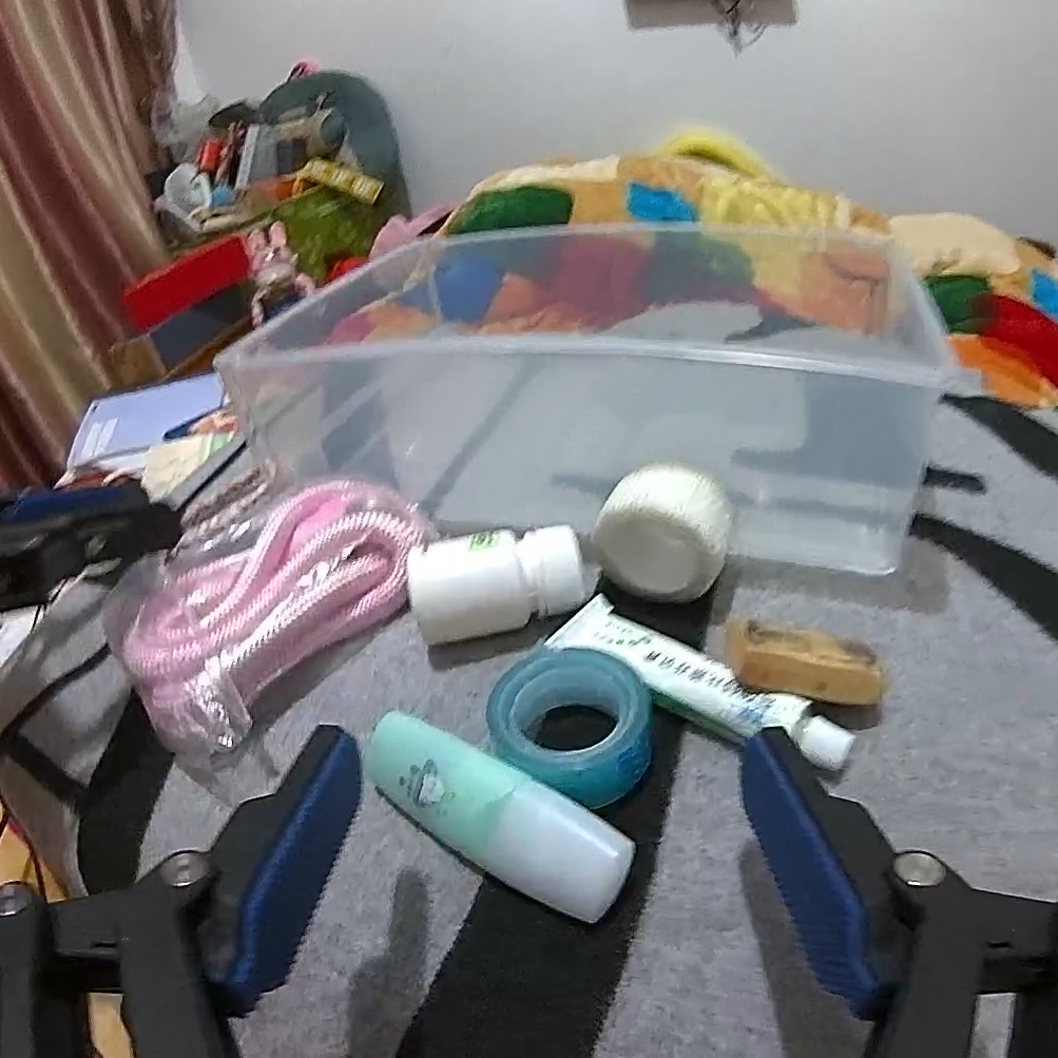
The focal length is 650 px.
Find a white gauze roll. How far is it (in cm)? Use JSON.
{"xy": [664, 530], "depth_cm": 17.7}
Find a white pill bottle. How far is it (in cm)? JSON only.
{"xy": [497, 577], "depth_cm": 18.2}
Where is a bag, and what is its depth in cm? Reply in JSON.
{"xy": [265, 593], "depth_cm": 19.8}
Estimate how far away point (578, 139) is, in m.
1.470
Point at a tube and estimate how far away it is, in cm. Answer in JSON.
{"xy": [695, 683], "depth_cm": 15.7}
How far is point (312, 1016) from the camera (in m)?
0.115
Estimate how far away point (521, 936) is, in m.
0.126
